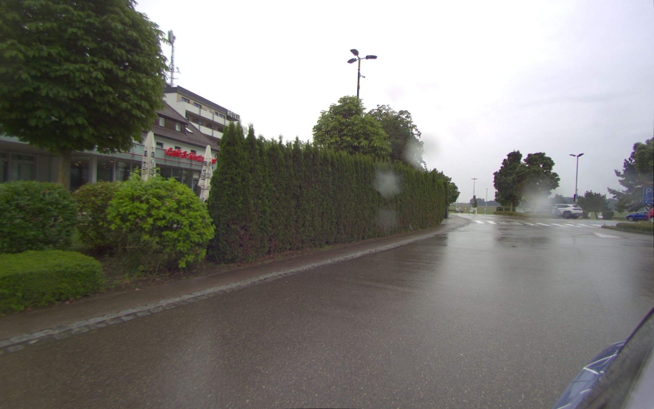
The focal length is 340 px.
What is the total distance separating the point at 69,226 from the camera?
7.12 metres

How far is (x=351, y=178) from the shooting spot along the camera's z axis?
37.3 feet

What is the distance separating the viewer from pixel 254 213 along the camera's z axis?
24.8 feet

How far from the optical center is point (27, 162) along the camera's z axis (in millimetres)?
17556

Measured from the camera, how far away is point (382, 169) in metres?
13.5

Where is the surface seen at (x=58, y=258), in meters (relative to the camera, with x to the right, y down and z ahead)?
(-3.83, 0.81, 4.91)

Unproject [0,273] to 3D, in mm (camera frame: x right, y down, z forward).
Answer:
(-3916, 854, 4116)

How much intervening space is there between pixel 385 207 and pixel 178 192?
29.0 ft

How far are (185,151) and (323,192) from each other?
15902 mm

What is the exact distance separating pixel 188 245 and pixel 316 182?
4445mm

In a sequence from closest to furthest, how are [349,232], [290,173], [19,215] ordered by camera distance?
1. [19,215]
2. [290,173]
3. [349,232]

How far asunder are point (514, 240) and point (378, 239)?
5169 mm

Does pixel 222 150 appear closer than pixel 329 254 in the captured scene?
Yes

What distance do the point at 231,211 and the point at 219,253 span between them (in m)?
0.88

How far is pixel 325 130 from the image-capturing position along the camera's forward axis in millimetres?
17632

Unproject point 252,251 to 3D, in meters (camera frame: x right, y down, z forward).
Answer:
(-1.60, 1.11, 7.66)

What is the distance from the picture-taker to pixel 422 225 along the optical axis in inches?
671

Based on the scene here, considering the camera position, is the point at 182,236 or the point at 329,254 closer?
the point at 182,236

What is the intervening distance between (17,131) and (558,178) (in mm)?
42849

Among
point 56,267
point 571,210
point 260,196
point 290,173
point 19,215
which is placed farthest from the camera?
point 571,210

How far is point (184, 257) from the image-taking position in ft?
20.1

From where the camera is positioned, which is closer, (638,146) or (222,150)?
(222,150)

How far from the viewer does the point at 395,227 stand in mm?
14501
